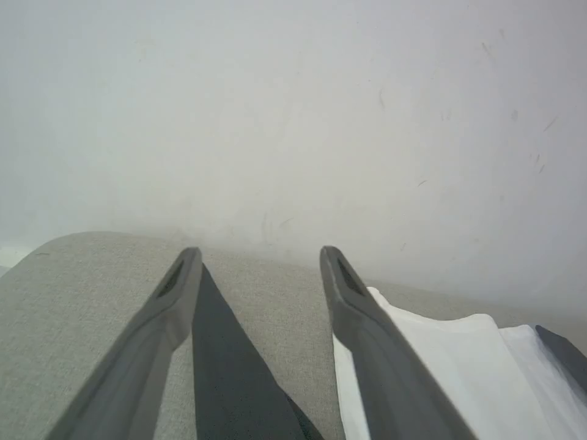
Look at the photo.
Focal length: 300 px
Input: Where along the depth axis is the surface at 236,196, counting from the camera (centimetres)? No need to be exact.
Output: Roughly 53 cm from the viewpoint.
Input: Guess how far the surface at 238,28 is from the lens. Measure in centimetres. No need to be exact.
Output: Maybe 38 cm.
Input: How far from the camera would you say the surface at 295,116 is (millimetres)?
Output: I'd estimate 447 mm.
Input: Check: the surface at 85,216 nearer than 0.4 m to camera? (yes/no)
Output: no
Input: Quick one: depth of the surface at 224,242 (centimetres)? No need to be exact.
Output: It's 58 cm away.
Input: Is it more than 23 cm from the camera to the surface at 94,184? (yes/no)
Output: yes
